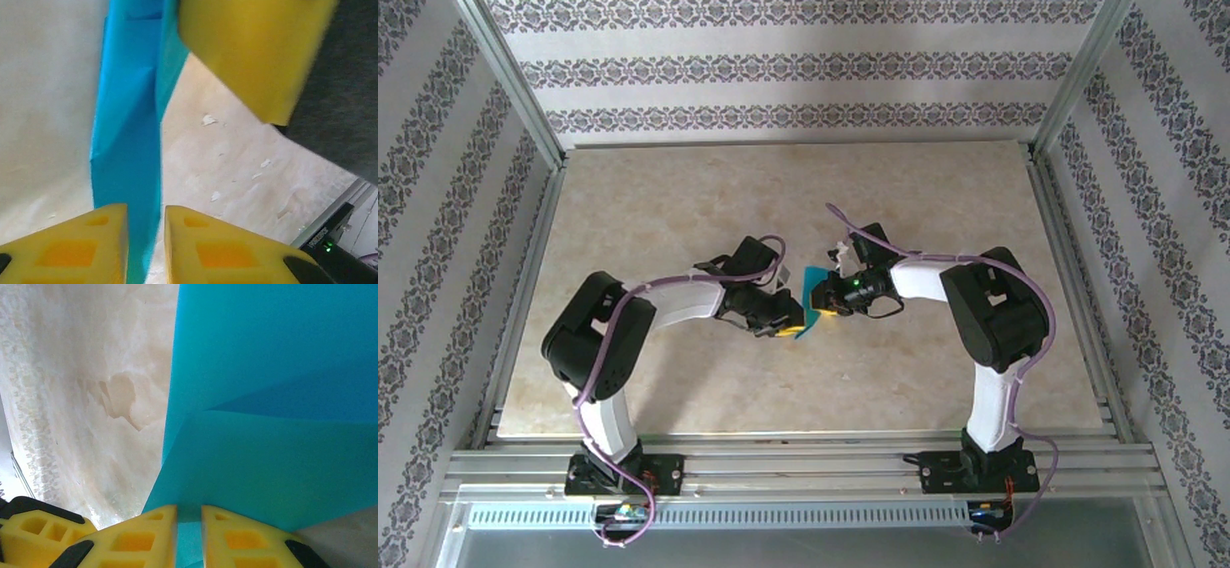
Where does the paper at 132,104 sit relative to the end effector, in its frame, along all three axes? left 5 mm, up 25 mm, forward 23 mm
